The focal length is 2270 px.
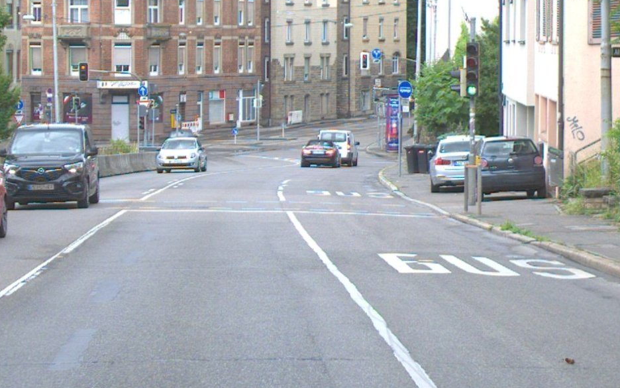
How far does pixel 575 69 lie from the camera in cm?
5189

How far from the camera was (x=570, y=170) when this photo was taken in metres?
47.6

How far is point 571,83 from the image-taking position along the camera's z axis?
171 ft

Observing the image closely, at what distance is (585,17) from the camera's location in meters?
48.4

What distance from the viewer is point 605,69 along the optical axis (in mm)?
48415

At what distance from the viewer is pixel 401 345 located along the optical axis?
1631cm

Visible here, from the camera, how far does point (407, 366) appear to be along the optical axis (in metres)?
14.8

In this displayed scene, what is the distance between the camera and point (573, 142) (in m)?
53.1

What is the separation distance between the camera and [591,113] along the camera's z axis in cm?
4854
